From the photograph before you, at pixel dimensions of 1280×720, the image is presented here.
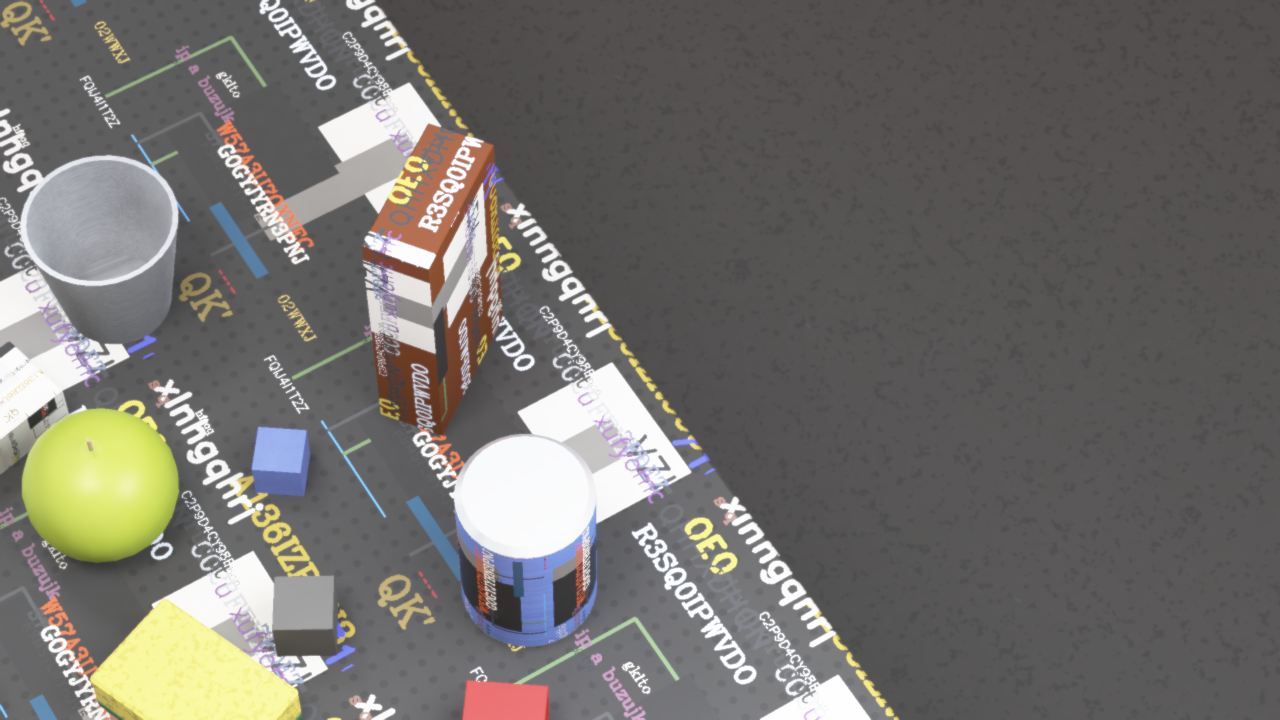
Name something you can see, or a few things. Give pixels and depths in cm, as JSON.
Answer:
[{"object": "cube", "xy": [305, 616], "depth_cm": 174.4}, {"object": "box", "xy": [434, 278], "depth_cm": 171.1}]

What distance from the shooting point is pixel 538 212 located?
2914mm

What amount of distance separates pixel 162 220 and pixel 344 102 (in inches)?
6.42

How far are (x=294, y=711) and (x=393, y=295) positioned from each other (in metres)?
0.23

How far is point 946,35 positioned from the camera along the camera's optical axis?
3022 mm

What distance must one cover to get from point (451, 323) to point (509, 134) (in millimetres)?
1198

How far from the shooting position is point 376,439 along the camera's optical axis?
1.84 meters

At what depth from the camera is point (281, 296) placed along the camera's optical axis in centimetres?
188.9

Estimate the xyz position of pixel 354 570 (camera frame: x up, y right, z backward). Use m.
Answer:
(-0.116, -0.157, -1.796)

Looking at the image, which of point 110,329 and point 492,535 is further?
point 110,329

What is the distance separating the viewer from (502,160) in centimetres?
294.4

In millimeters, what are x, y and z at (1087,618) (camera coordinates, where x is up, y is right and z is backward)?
(-214, 371, -2706)

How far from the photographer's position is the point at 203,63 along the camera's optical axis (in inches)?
77.80

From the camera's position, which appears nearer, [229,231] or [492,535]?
[492,535]

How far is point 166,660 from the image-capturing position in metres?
1.73

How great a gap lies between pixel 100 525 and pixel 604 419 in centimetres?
29.3

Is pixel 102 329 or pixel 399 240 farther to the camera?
pixel 102 329

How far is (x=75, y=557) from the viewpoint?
1.77 meters
